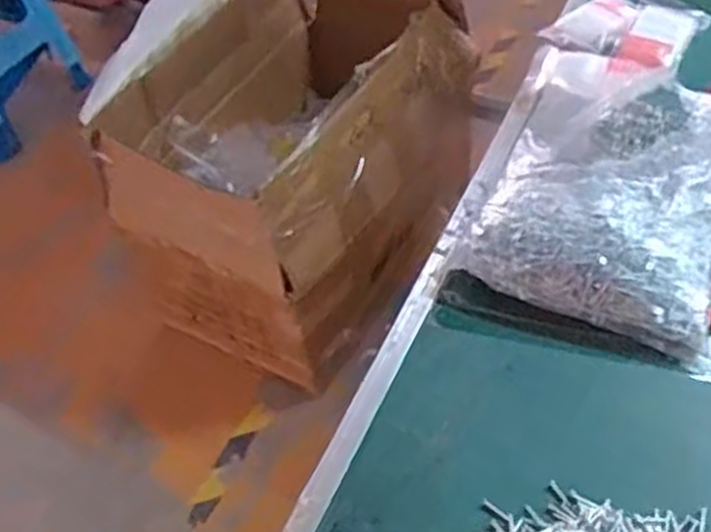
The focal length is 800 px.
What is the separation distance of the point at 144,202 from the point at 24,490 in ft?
1.743

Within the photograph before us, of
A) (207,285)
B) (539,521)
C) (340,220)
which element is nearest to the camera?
(539,521)

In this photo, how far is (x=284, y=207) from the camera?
1.163 meters

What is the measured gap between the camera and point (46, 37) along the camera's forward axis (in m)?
1.984

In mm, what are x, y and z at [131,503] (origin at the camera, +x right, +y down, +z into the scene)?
(-375, 398, 1376)

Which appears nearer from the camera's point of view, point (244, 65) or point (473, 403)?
point (473, 403)

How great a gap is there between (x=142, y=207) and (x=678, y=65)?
88.9cm

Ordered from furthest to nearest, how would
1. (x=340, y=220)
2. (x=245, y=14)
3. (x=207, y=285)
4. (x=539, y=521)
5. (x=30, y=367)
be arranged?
1. (x=30, y=367)
2. (x=245, y=14)
3. (x=207, y=285)
4. (x=340, y=220)
5. (x=539, y=521)

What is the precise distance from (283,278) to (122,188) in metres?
0.337

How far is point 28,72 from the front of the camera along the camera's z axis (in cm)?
197.7

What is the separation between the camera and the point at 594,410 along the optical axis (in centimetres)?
54.8

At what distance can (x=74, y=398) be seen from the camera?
1.544 m

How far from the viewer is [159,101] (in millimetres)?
1394

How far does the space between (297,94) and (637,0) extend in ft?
3.277

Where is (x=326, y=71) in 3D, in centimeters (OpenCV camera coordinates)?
(-6.1, -41.3, 170.9)

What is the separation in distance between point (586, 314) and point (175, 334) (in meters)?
1.143

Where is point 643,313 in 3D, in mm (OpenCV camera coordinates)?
(212, 35, 578)

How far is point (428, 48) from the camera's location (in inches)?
54.43

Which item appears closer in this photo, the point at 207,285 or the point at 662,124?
the point at 662,124

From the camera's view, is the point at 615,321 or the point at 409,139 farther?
the point at 409,139

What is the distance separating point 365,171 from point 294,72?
0.538 m

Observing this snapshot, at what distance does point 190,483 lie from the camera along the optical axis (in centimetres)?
138.3

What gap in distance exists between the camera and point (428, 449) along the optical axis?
1.832ft
